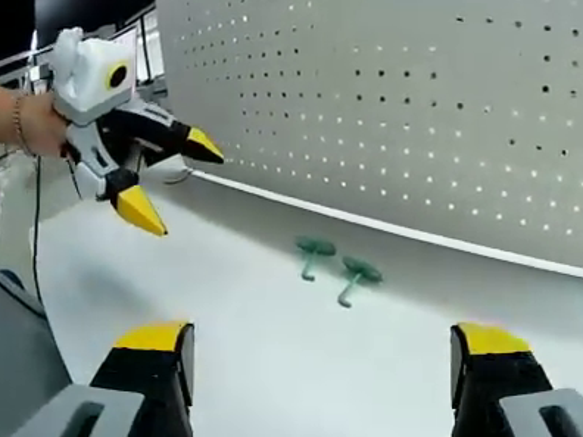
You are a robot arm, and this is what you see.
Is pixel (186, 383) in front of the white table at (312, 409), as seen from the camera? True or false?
True.
